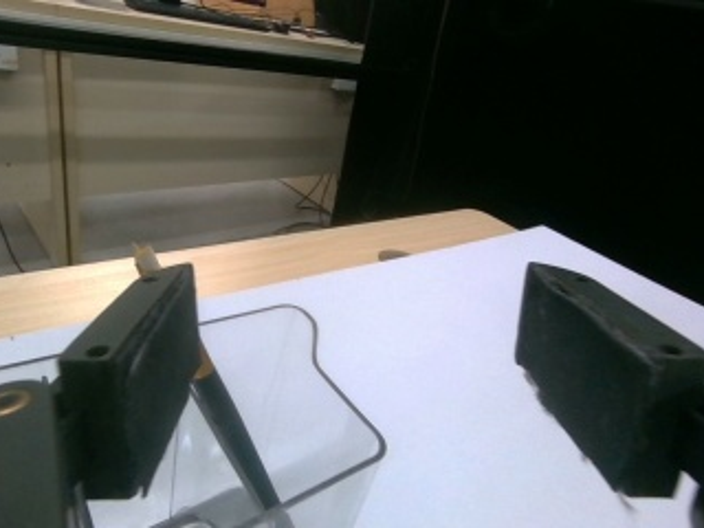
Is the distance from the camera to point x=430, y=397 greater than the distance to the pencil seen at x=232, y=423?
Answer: yes
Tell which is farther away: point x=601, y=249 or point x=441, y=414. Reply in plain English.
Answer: point x=601, y=249
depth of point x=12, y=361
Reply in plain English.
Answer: It's about 239 millimetres away.
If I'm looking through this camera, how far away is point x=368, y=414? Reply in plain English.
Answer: It's 277 millimetres away.
